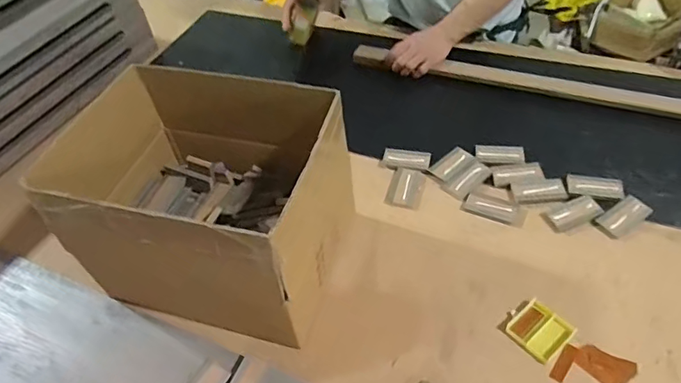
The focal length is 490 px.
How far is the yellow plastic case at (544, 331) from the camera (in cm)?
64.5
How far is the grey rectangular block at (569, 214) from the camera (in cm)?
76.5
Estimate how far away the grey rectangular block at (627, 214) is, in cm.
75.5
